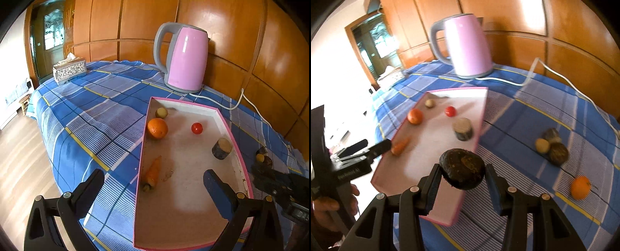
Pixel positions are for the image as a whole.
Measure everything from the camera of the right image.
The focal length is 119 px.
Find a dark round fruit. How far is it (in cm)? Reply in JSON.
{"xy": [462, 171], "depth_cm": 10.1}
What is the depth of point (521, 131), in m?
0.21
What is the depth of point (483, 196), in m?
0.16
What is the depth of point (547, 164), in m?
0.16
